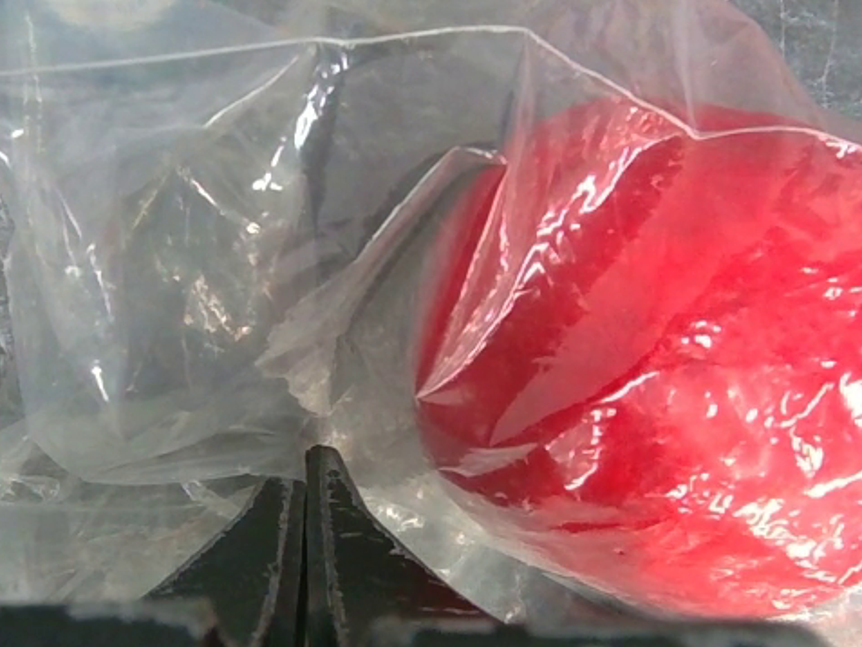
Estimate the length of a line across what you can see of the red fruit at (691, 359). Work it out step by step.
True size ≈ 7.7 cm
Edges: (618, 595), (764, 131)
Apparent size = sqrt((764 - 618)^2 + (595 - 131)^2) = 486 px
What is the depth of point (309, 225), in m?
0.14
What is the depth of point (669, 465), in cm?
11.2
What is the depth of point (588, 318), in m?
0.12
